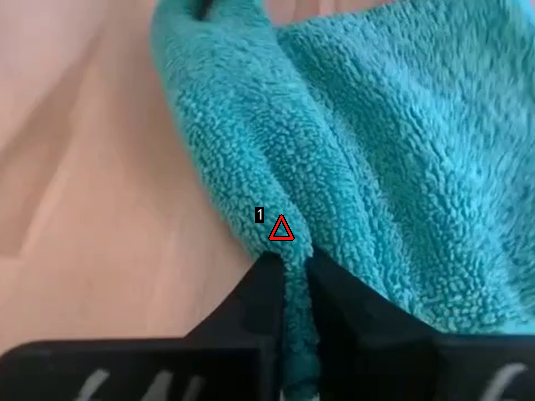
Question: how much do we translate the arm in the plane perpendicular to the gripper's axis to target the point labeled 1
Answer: Left by 0.4 cm, up by 1.3 cm.

